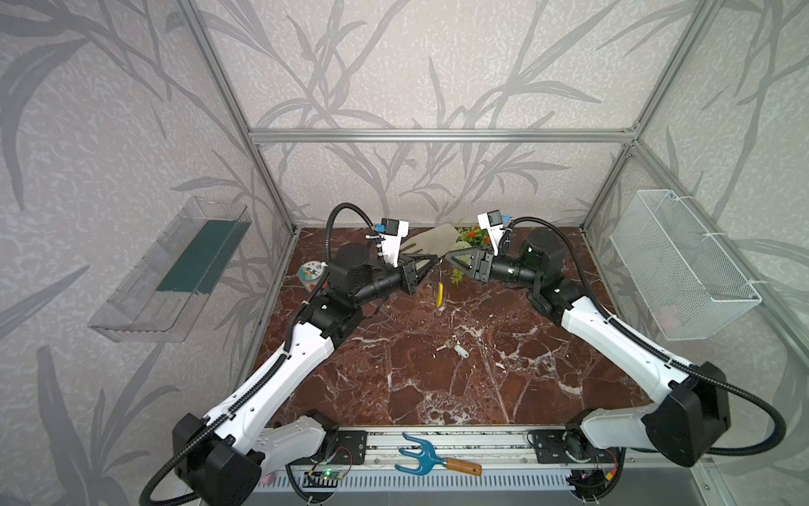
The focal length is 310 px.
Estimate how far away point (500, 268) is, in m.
0.631
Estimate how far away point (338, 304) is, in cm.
53.9
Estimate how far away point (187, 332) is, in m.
0.593
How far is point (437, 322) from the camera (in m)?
0.972
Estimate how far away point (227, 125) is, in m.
0.901
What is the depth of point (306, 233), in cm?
122.7
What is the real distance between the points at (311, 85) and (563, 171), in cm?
86.7
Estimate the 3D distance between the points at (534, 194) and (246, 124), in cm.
100.2
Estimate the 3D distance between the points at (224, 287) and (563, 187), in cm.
117.8
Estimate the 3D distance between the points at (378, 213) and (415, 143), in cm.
34.2
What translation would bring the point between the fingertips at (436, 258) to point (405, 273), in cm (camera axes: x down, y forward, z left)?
2.8, -8.7, 6.0
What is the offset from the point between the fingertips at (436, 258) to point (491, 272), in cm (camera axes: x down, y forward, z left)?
2.9, -2.8, -11.2
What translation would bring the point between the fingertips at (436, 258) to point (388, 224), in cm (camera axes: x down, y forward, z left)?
-6.6, -7.9, 9.4
